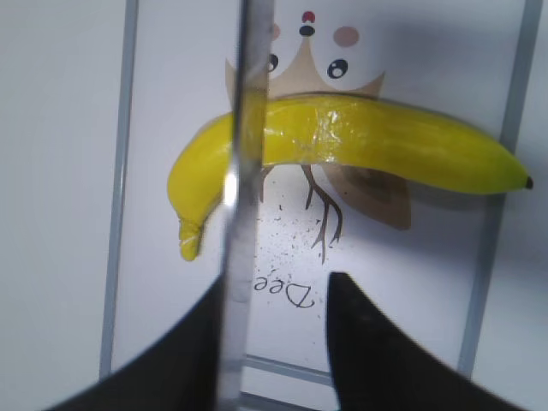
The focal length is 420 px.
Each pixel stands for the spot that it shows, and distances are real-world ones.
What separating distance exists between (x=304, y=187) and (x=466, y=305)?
10.9 centimetres

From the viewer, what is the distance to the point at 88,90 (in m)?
0.268

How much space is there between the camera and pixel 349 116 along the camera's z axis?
20.0 centimetres

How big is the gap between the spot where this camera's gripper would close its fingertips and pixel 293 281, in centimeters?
13.2

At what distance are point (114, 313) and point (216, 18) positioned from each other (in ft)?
0.651

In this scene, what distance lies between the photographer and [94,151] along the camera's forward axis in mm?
273

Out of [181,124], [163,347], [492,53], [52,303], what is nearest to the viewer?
[163,347]

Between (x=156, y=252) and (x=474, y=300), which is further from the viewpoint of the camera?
(x=156, y=252)

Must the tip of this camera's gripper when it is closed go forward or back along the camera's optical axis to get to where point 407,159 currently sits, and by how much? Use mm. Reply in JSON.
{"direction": "forward", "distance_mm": 79}

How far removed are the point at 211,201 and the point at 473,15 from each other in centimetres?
16.8

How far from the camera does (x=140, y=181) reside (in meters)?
0.265

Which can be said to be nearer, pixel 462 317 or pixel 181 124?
pixel 462 317

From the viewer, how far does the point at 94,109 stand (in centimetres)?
26.9

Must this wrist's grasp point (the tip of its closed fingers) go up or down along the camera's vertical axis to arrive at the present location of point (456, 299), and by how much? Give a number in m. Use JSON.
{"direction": "down", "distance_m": 0.026}

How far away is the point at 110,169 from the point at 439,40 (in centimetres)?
20.8

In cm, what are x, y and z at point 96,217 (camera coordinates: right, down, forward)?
(-11.9, 1.6, 27.8)

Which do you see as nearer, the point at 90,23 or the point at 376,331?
the point at 376,331

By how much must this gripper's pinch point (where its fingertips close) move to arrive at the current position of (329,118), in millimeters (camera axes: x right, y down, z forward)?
(23, -68, 82)

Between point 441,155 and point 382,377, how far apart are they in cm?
14.6

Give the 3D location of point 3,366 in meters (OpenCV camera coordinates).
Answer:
(-0.202, 0.129, 0.312)

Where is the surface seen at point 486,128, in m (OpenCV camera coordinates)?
(0.109, -0.034, 0.220)

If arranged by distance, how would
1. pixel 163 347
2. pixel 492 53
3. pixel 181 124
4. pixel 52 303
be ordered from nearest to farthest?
pixel 163 347 → pixel 492 53 → pixel 181 124 → pixel 52 303

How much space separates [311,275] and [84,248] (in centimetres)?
15.4

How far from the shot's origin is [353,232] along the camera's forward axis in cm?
23.9

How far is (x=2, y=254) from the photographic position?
0.983 ft

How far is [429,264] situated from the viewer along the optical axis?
0.763 ft

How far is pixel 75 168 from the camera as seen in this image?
278 millimetres
